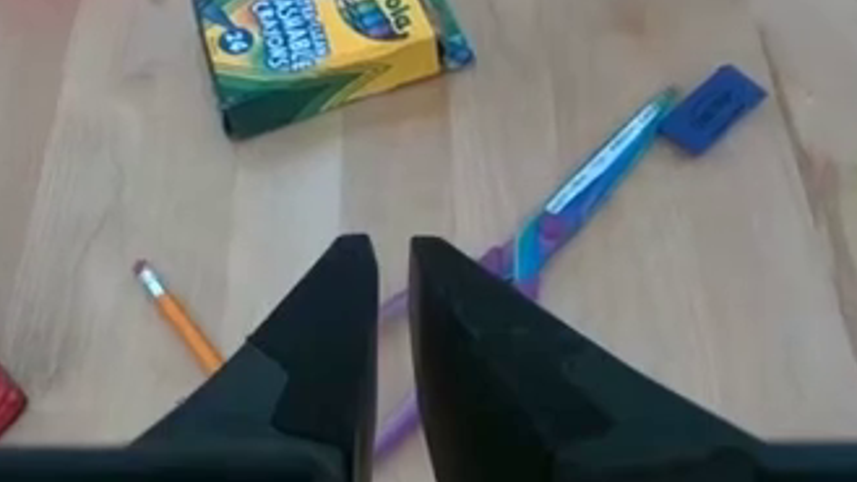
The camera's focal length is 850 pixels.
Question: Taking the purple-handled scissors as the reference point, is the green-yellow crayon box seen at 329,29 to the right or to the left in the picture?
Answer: Left.

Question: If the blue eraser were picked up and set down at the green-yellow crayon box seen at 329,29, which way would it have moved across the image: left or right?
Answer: Left.

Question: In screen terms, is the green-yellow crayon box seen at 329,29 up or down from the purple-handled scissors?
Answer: Up.

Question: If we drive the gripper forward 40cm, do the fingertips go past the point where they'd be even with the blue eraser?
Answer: Yes.

